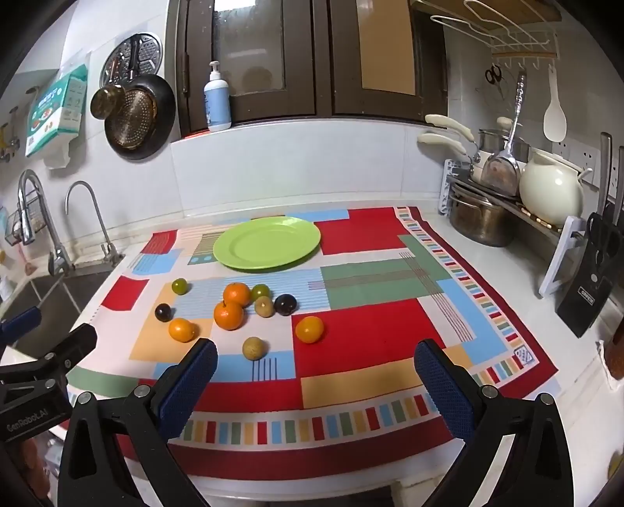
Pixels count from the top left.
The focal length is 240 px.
* **the surface at column 237, row 132 distance to camera:** 0.463 m
* **which nearer the surface at column 162, row 127 vs the surface at column 247, row 107:** the surface at column 162, row 127
* **camera-to-surface at column 385, row 259 distance:** 0.428 m
